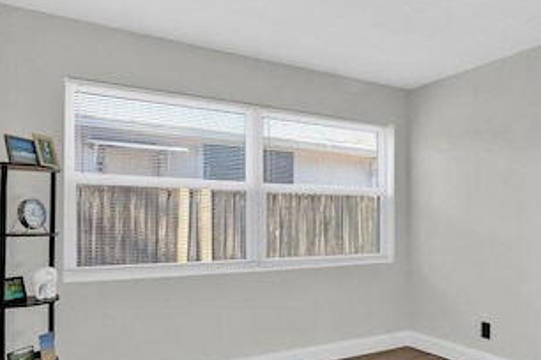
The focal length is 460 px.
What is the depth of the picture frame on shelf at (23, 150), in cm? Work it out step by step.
Edges: (4, 135), (38, 164)
Physical size ≈ 23.8 cm
Size in pixels = √((38 − 4)² + (164 − 135)²) = 45 px
Depth = focal length × physical size ÷ size in pixels = 460 × 23.8 ÷ 45 = 243.3 cm
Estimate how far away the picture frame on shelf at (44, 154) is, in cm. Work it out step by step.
Edges: (33, 133), (59, 168)
Physical size ≈ 24.1 cm
Size in pixels = √((59 − 33)² + (168 − 133)²) = 44 px
Depth = focal length × physical size ÷ size in pixels = 460 × 24.1 ÷ 44 = 252.0 cm
